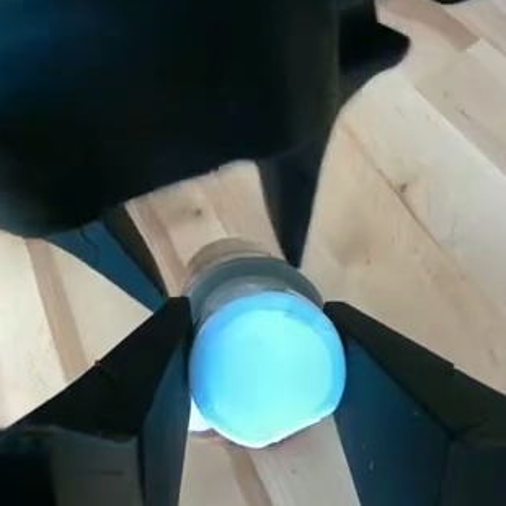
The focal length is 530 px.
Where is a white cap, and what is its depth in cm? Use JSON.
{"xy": [268, 364], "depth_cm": 8.9}
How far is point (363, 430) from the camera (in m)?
0.084
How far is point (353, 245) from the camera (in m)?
0.275
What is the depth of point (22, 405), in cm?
32.7
